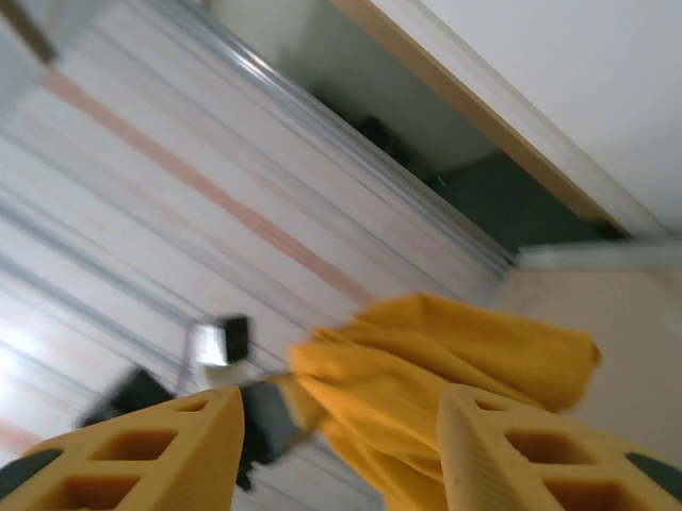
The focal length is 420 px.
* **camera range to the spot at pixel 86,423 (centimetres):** 34
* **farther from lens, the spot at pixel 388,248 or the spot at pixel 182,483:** spot at pixel 388,248
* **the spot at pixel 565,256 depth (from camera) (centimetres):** 78
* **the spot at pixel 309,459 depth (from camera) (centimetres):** 82
